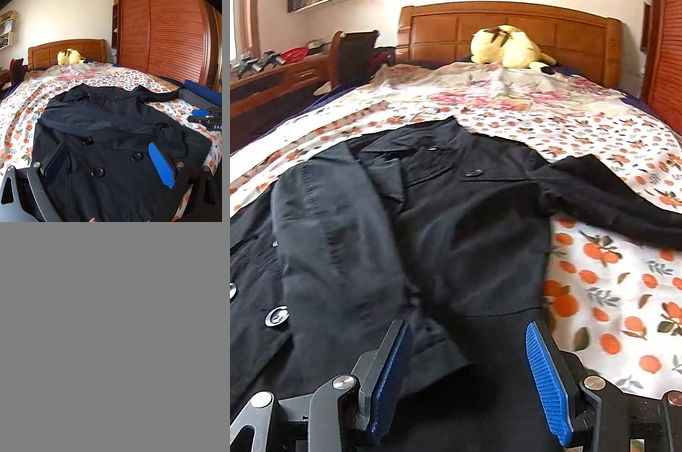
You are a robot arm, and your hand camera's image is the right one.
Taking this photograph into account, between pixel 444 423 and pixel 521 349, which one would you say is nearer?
pixel 444 423

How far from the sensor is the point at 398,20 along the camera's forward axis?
5.767ft

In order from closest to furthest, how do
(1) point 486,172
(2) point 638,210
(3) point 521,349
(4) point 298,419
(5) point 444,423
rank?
(4) point 298,419 < (5) point 444,423 < (3) point 521,349 < (2) point 638,210 < (1) point 486,172

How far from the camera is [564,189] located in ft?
1.164

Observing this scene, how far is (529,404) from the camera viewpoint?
16.3cm

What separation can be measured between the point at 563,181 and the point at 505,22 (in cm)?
175.8

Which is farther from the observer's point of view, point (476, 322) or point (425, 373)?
point (476, 322)

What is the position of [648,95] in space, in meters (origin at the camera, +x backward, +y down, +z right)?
(-1.256, -0.751, 1.031)

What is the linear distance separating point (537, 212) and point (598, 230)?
7.6 centimetres

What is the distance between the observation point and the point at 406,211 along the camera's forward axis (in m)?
0.369

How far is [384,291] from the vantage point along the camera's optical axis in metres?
0.249

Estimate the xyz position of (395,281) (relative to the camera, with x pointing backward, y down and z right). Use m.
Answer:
(-0.258, 0.049, -0.055)

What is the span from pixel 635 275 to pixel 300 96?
198.2 centimetres

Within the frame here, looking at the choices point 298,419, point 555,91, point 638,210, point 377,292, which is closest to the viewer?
point 298,419

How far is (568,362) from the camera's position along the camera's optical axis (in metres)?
0.081

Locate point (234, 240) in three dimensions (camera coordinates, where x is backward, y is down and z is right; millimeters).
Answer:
(-342, 12, -324)

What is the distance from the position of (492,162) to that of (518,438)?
0.402 meters

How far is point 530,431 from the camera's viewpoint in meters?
0.147

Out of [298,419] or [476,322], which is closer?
[298,419]

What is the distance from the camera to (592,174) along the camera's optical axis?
0.380 meters

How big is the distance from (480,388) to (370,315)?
106mm

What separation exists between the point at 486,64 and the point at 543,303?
165.3cm

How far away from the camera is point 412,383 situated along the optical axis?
163mm
